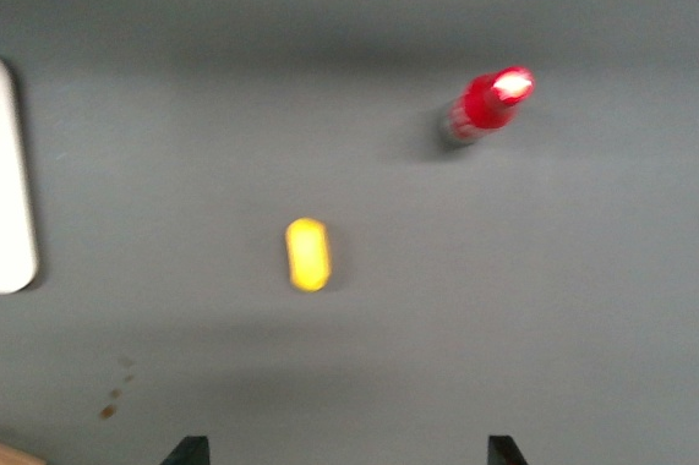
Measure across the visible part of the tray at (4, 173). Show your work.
True size ≈ 25.2 cm
Edges: (7, 70), (7, 293)
Apparent size = 293 - 70 = 223 px
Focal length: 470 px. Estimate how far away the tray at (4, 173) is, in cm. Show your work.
Depth = focal length · true size / apparent size = 470 · 25.2 / 223 = 53.1 cm
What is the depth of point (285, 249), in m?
0.56
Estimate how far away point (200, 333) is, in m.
0.57
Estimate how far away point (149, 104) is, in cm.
52.5
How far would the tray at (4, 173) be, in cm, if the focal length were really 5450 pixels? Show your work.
Depth = focal length · true size / apparent size = 5450 · 25.2 / 223 = 615.9 cm
